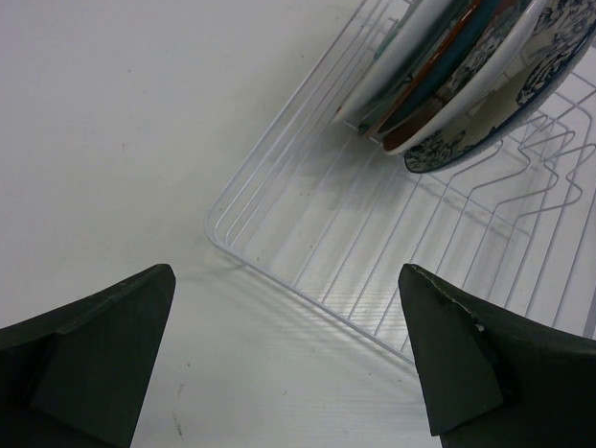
Query: How far back from the lens is the spot at pixel 158,370 (centimetres)?
Result: Looks like 32.3 centimetres.
Query: Along the camera's viewing axis, how much farther is the spot at pixel 309,270 than the spot at pixel 473,51 (centimetres)?
Result: By about 9.3 centimetres.
Query: Let me know the depth of the spot at pixel 280,147. [centimetres]
Result: I'd estimate 40.6 centimetres.
Query: Depth to the spot at pixel 120,322, please. [centimetres]
Result: 10.6 centimetres, roughly.
